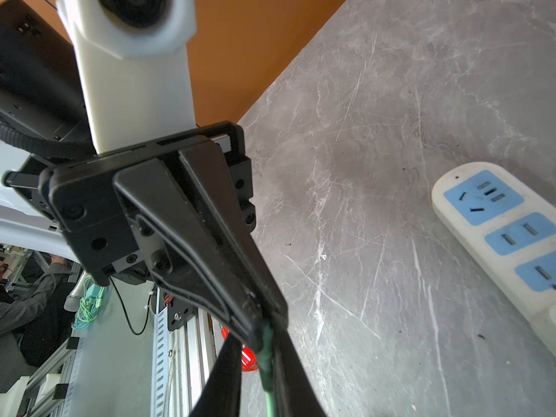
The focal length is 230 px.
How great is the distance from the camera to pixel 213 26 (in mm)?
464

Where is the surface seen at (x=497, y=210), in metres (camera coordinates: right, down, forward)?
(0.158, 0.001, 0.186)

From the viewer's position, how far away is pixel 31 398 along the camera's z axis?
0.619m

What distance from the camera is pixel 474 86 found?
0.260 m

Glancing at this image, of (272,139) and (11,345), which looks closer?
(272,139)

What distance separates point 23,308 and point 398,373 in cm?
167.2

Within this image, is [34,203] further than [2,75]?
Yes

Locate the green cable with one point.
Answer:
(267, 364)

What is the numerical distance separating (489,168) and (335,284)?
16.1 cm

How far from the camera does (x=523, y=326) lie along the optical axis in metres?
0.177

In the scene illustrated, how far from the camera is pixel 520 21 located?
0.259 meters

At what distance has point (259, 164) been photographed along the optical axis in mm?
434

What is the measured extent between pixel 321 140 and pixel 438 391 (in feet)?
0.943

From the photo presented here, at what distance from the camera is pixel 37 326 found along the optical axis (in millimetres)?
1111

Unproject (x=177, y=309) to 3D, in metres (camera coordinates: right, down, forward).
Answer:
(-0.178, 0.164, 0.397)

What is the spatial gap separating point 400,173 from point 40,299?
171.3 centimetres

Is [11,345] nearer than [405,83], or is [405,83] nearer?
[405,83]

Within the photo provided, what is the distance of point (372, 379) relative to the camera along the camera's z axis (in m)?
0.212
